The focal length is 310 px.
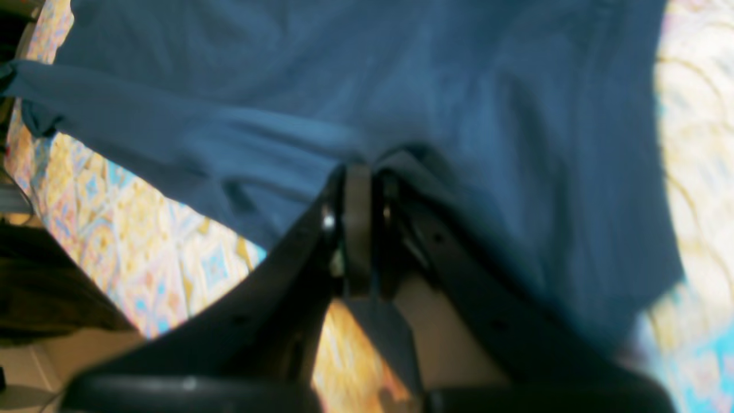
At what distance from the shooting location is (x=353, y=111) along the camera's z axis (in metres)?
0.170

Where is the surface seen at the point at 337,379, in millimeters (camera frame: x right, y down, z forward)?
(-16, 96, 175)

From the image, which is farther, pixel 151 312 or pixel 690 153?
pixel 151 312

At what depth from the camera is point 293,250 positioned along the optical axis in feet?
0.260

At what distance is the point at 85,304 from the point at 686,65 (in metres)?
1.087

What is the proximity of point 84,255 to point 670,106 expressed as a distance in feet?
1.648

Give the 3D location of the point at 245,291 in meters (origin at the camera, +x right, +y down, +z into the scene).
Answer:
(-0.025, 0.017, 0.064)

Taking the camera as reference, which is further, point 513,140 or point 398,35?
point 398,35

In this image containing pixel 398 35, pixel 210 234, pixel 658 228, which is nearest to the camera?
pixel 658 228

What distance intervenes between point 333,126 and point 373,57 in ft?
0.141

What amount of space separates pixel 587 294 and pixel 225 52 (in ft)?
0.856

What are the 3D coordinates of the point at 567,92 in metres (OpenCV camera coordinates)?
(0.077, -0.044, 0.121)

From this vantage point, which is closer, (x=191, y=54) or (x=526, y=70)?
(x=526, y=70)

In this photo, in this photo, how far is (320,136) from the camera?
174mm

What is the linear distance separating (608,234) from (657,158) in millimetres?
35

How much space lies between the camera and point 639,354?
11.2 cm

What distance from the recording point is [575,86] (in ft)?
0.393

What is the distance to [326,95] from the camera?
0.181 metres

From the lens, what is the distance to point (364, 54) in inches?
6.78

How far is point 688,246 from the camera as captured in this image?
110 millimetres

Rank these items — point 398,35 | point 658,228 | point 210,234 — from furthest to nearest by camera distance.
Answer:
point 210,234 > point 398,35 > point 658,228

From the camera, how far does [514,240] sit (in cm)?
12.0

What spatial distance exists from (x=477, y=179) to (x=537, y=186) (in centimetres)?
2.3
